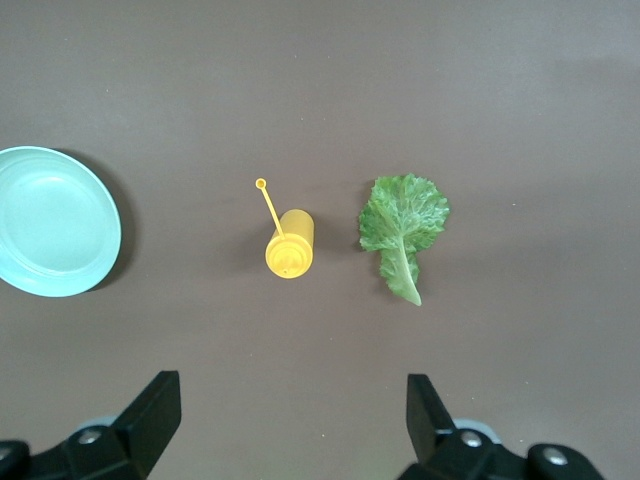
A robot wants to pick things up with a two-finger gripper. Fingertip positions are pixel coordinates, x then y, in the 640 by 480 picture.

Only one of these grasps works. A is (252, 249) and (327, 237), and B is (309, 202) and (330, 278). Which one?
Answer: A

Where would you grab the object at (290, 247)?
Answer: [[251, 250], [330, 247]]

